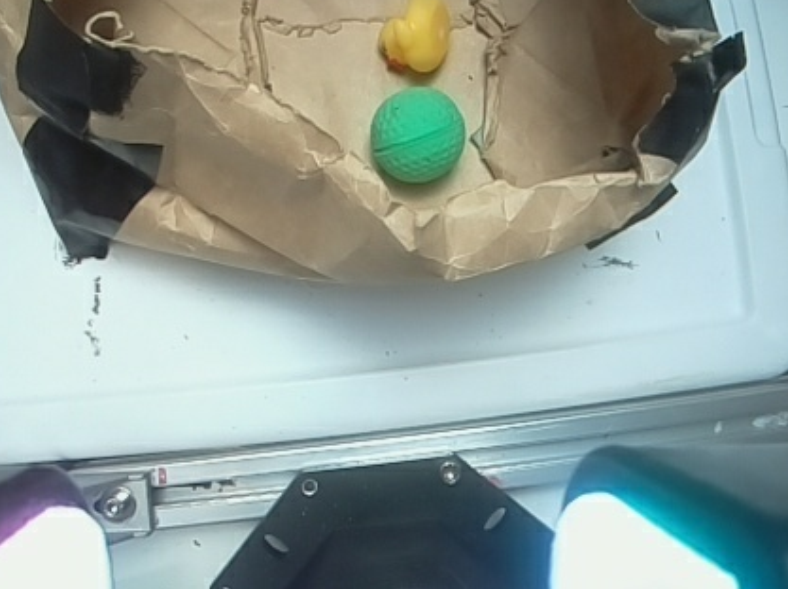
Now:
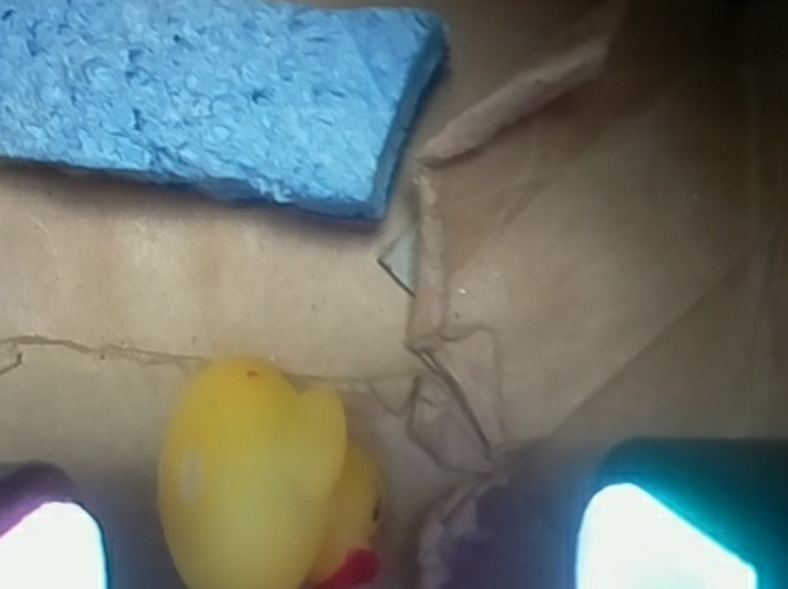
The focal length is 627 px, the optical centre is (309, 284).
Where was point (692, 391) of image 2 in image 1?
[565, 4]
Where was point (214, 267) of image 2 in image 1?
out of view
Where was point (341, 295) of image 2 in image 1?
out of view
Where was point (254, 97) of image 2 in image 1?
out of view
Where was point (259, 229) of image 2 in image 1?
out of view
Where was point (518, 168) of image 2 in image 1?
out of view
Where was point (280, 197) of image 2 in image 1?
out of view
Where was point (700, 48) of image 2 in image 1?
out of view
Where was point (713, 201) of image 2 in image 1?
out of view
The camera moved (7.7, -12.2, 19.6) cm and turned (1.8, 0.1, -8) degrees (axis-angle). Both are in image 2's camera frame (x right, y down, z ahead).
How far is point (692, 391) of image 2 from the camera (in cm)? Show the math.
Same point in image 1: (565, 4)
Lens distortion: too large to triangulate
Depth: about 9.4 cm
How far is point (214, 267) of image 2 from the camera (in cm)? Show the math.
Same point in image 1: out of view, so can't triangulate
Depth: about 9.9 cm
